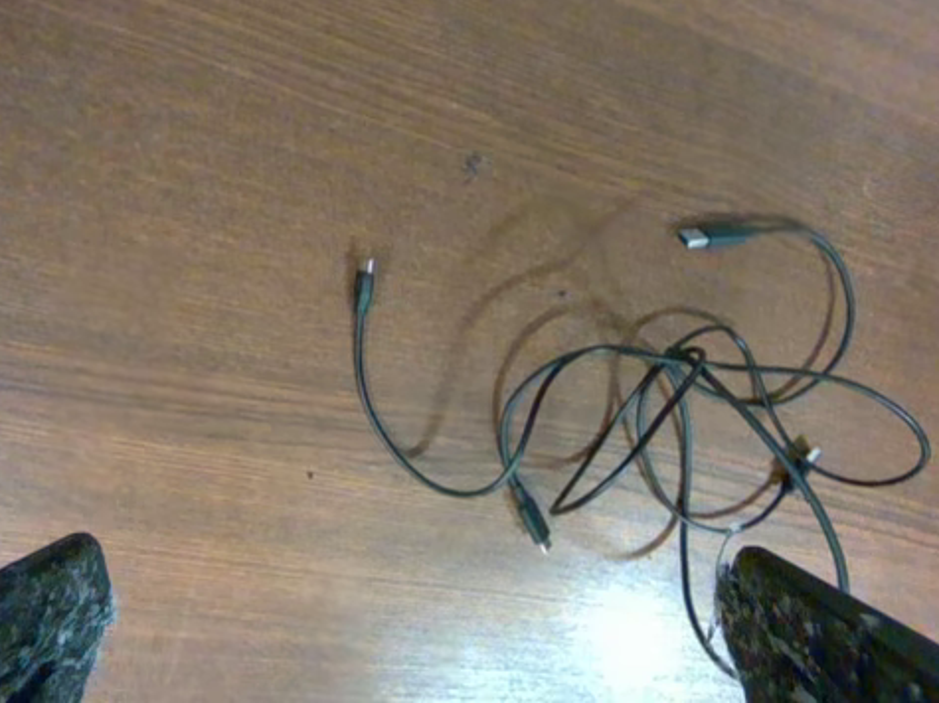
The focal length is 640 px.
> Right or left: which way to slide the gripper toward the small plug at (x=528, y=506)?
right
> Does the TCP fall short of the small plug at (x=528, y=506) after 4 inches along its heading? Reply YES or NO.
YES.
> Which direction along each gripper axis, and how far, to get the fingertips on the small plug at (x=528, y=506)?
Right: 2.2 inches, down: 6.6 inches and forward: 8.4 inches.
